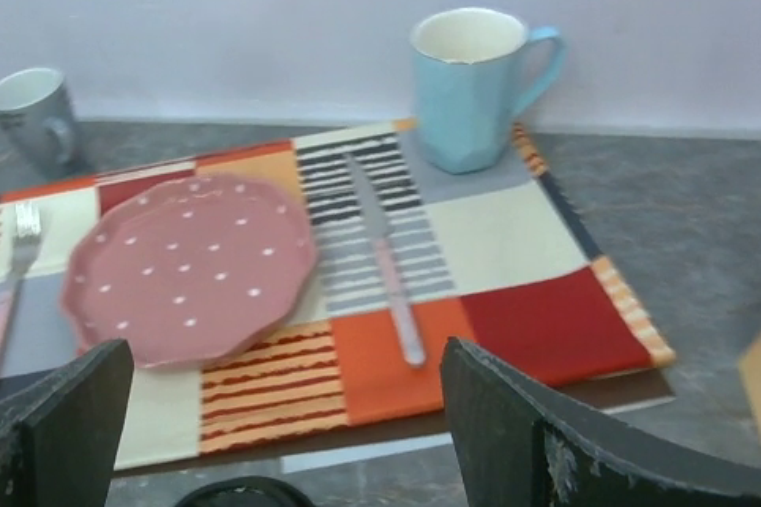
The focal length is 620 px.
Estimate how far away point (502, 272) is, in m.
0.44
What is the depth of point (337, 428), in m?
0.37
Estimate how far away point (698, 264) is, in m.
0.42
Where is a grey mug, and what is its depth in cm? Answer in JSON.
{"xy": [29, 101], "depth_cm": 57.7}
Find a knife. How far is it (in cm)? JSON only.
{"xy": [376, 220], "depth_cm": 49.0}
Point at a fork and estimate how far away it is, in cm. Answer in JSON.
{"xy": [29, 218], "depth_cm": 55.7}
